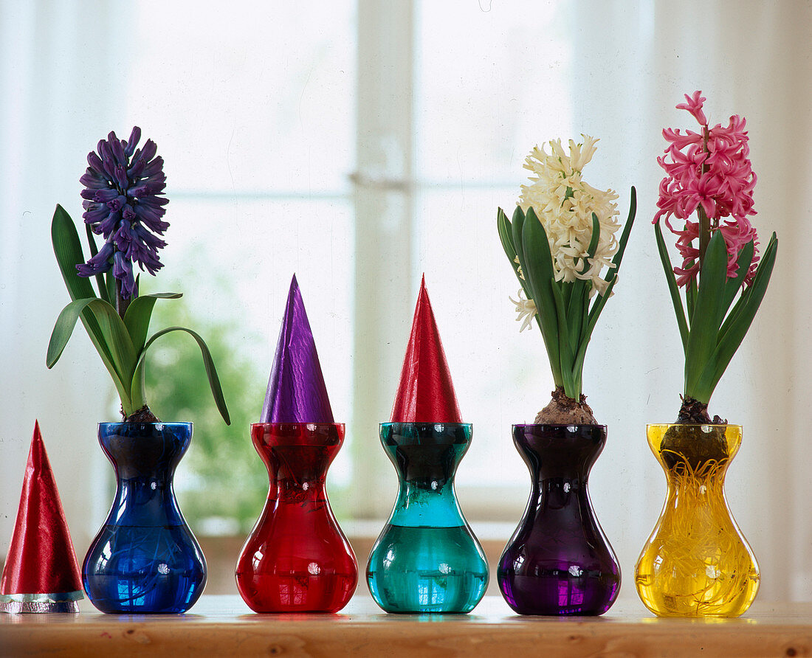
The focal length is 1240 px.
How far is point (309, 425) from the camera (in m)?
0.951
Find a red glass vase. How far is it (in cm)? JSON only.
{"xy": [297, 525], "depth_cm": 94.9}
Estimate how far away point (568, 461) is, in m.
0.941
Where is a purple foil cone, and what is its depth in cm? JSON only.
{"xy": [297, 372], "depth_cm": 97.0}
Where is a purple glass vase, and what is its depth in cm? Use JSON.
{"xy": [559, 527], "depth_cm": 93.1}
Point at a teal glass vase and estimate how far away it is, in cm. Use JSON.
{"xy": [427, 527], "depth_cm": 94.2}
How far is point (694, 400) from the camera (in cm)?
95.7
